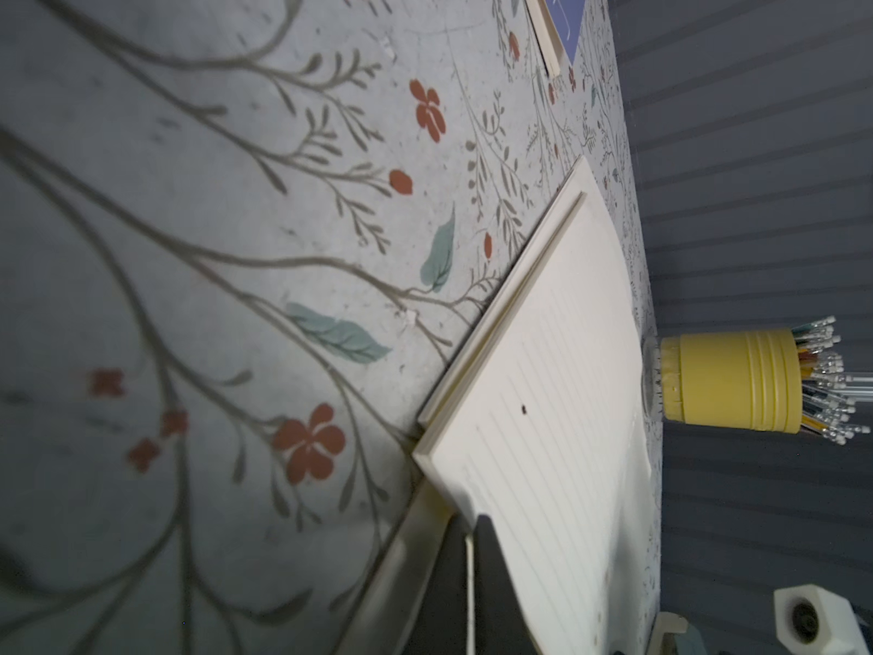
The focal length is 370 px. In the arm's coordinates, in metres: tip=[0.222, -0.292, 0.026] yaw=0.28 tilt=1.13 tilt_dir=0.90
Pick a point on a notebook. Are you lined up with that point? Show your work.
Notebook: pixel (533, 415)
Going straight down, the gripper lands at: (428, 523)
Error right in the image ≈ 0.046 m
Error up in the image ≈ 0.023 m
Image right, in the arm's axes = (cos(yaw), sin(yaw)) = (cos(0.28), sin(0.28)) = (0.961, 0.276)
Image up, in the arm's axes = (-sin(yaw), cos(yaw)) = (-0.276, 0.961)
Move = error right × image right + error up × image up = 0.046 × (0.961, 0.276) + 0.023 × (-0.276, 0.961) = (0.038, 0.035) m
New position = tip + move = (0.222, -0.292) + (0.038, 0.035) = (0.260, -0.257) m
Distance to move = √(0.038² + 0.035²) = 0.052 m
Lined up (within 0.02 m)? 0.052 ≥ 0.02, so no
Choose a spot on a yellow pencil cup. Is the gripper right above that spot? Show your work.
Yellow pencil cup: pixel (729, 374)
Going straight down, the gripper lands at: (428, 523)
Error right in the image ≈ 0.430 m
Error up in the image ≈ 0.024 m
Image right, in the arm's axes = (cos(yaw), sin(yaw)) = (cos(0.28), sin(0.28)) = (0.961, 0.276)
Image up, in the arm's axes = (-sin(yaw), cos(yaw)) = (-0.276, 0.961)
Move = error right × image right + error up × image up = 0.430 × (0.961, 0.276) + 0.024 × (-0.276, 0.961) = (0.407, 0.142) m
New position = tip + move = (0.222, -0.292) + (0.407, 0.142) = (0.629, -0.150) m
Distance to move = √(0.407² + 0.142²) = 0.431 m
Lined up (within 0.02 m)? 0.431 ≥ 0.02, so no
